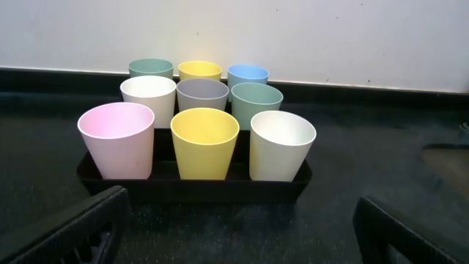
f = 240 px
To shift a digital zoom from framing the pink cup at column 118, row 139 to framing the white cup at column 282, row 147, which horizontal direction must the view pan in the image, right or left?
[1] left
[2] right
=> 2
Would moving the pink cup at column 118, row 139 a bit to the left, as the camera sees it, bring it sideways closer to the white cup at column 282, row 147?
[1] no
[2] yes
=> 1
